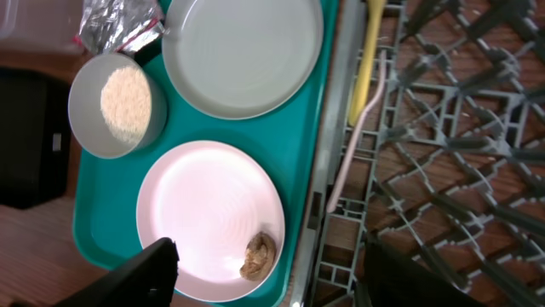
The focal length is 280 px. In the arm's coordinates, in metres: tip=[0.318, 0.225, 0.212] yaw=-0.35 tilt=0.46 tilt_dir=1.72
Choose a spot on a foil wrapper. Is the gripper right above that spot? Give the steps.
Foil wrapper: at (122, 26)
Where the gripper would land: (306, 194)
Gap right in the picture ~ -0.215 m
Gap up in the picture ~ 0.169 m
Picture right, in the arm's axes = (cos(yaw), sin(yaw)) = (cos(-0.35), sin(-0.35)) = (0.939, -0.343)
Picture up, in the arm's axes = (-sin(yaw), cos(yaw)) = (0.343, 0.939)
Move = gap right * picture right + gap up * picture up = -0.215 * (0.939, -0.343) + 0.169 * (0.343, 0.939) = (-0.144, 0.232) m
Target = tip + move = (0.318, 0.225) + (-0.144, 0.232) = (0.174, 0.457) m
Distance to move = sqrt((-0.144)**2 + 0.232**2) = 0.273 m
Lined up (within 0.02 m)? 0.273 >= 0.02, so no
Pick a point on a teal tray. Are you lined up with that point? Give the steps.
Teal tray: at (275, 136)
Where the gripper would land: (306, 194)
Gap right in the picture ~ -0.047 m
Gap up in the picture ~ 0.046 m
Picture right, in the arm's axes = (cos(yaw), sin(yaw)) = (cos(-0.35), sin(-0.35)) = (0.939, -0.343)
Picture up, in the arm's axes = (-sin(yaw), cos(yaw)) = (0.343, 0.939)
Move = gap right * picture right + gap up * picture up = -0.047 * (0.939, -0.343) + 0.046 * (0.343, 0.939) = (-0.028, 0.059) m
Target = tip + move = (0.318, 0.225) + (-0.028, 0.059) = (0.290, 0.284) m
Distance to move = sqrt((-0.028)**2 + 0.059**2) = 0.065 m
Lined up (within 0.02 m)? 0.065 >= 0.02, so no
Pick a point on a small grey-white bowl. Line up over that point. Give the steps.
Small grey-white bowl: at (94, 136)
Where the gripper would land: (306, 194)
Gap right in the picture ~ -0.273 m
Gap up in the picture ~ 0.046 m
Picture right, in the arm's axes = (cos(yaw), sin(yaw)) = (cos(-0.35), sin(-0.35)) = (0.939, -0.343)
Picture up, in the arm's axes = (-sin(yaw), cos(yaw)) = (0.343, 0.939)
Move = gap right * picture right + gap up * picture up = -0.273 * (0.939, -0.343) + 0.046 * (0.343, 0.939) = (-0.241, 0.137) m
Target = tip + move = (0.318, 0.225) + (-0.241, 0.137) = (0.077, 0.362) m
Distance to move = sqrt((-0.241)**2 + 0.137**2) = 0.277 m
Lined up before moving (within 0.02 m)? 0.277 >= 0.02, so no
